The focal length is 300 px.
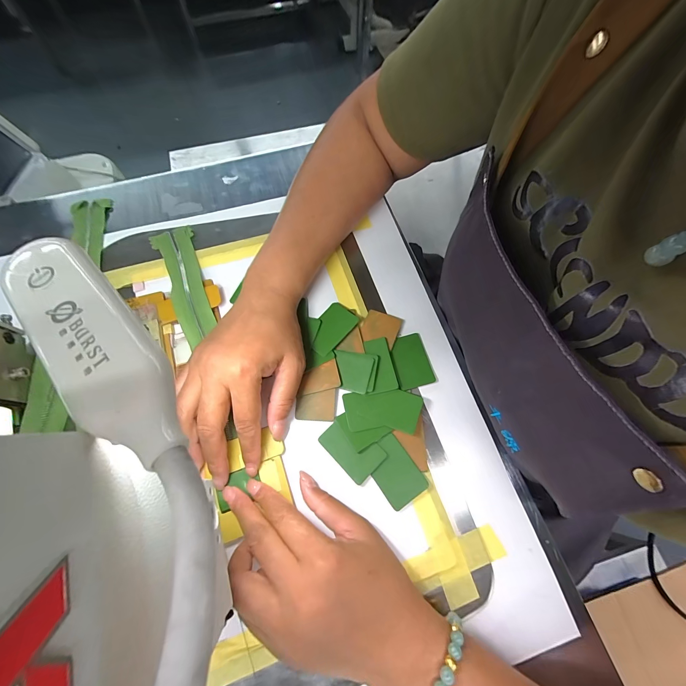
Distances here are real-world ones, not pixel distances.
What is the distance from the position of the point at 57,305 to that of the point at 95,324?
0.017m

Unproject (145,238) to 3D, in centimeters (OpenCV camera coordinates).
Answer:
(-22.0, -11.6, 33.1)

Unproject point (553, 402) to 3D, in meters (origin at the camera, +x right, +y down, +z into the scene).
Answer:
(0.132, 0.038, 0.187)

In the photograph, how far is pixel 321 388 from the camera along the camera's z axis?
269 mm

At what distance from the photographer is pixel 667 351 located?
14.8 cm

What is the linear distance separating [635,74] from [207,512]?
259 millimetres

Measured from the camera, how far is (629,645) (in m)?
0.350

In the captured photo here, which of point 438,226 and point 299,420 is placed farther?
point 438,226

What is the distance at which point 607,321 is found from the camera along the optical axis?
0.158 metres

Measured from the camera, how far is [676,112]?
133 mm

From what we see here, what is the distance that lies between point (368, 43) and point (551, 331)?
7.724 feet

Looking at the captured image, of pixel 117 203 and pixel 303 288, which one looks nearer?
pixel 303 288

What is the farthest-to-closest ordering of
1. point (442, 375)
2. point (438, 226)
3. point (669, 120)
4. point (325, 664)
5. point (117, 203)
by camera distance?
point (438, 226)
point (117, 203)
point (442, 375)
point (325, 664)
point (669, 120)

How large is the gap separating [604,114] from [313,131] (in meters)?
0.820

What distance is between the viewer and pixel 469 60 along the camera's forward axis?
0.213 metres

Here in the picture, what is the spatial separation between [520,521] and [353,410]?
16.0cm

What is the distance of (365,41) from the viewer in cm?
172.7

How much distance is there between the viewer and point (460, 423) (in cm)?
26.8

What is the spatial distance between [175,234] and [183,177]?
3.51 inches

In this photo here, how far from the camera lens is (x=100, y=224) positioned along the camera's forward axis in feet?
1.100

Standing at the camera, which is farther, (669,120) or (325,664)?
(325,664)

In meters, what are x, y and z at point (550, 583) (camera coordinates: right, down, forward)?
(0.157, 0.183, 0.226)

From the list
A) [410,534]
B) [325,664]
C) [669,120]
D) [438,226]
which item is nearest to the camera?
[669,120]
